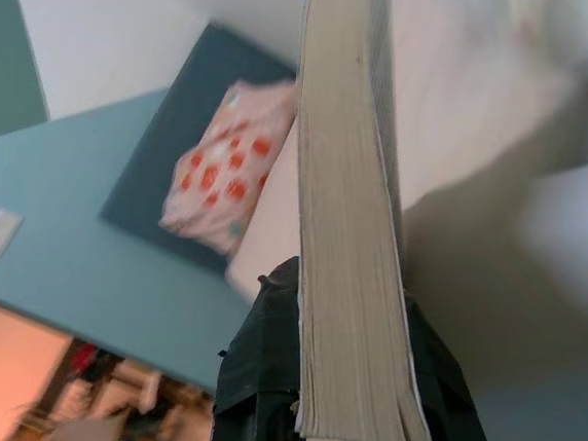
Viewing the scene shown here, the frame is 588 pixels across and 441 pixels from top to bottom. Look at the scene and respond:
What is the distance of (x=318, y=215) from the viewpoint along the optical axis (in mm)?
70

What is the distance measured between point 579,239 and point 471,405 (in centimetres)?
12.8

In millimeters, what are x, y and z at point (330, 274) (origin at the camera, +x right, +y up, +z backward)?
(6, -9, -66)

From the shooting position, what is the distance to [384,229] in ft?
0.222

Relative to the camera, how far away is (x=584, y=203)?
164 mm

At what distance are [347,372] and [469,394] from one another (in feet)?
0.070

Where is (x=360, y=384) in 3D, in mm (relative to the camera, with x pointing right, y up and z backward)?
(10, -24, -61)

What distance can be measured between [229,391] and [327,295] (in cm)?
2.1

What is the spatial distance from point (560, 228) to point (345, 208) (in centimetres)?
14.0

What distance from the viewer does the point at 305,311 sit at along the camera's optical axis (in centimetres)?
6.5

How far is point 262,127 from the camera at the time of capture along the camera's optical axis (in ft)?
4.238

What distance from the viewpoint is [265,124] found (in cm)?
129.0

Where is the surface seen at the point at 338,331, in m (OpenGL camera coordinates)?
(0.007, -0.017, -0.063)

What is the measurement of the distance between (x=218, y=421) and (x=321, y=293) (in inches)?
0.98

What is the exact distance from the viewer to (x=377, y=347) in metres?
0.062

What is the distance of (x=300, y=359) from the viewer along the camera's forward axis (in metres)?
0.066

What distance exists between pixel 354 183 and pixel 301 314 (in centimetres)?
2.3

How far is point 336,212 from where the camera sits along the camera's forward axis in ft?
0.226
